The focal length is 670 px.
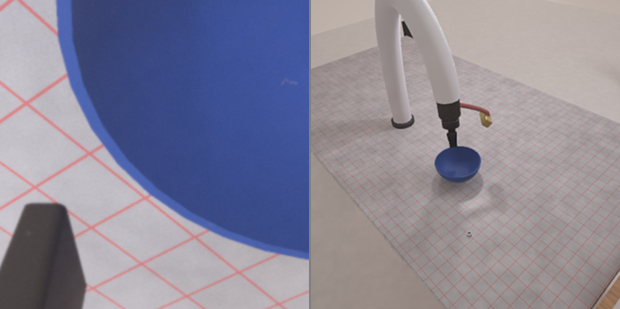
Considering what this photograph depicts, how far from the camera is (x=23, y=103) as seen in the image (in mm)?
232

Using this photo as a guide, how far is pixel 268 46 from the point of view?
7.67 inches

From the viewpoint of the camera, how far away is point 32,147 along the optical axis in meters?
0.25

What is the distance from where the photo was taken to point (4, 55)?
0.718 feet

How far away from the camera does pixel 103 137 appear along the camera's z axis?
0.524 ft
